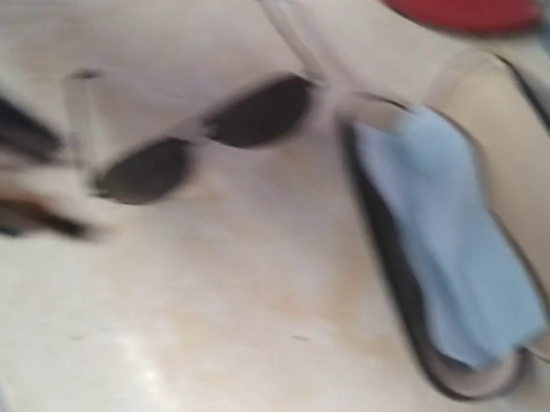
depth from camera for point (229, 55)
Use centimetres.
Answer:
Around 35.6 centimetres.
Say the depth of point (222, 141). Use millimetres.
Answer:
289 millimetres from the camera.
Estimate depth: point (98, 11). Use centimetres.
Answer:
That's 42.7 centimetres.
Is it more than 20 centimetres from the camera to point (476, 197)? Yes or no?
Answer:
yes
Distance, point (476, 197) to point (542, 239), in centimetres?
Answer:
Around 3.8 centimetres, point to point.
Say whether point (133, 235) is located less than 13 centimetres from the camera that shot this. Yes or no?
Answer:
no
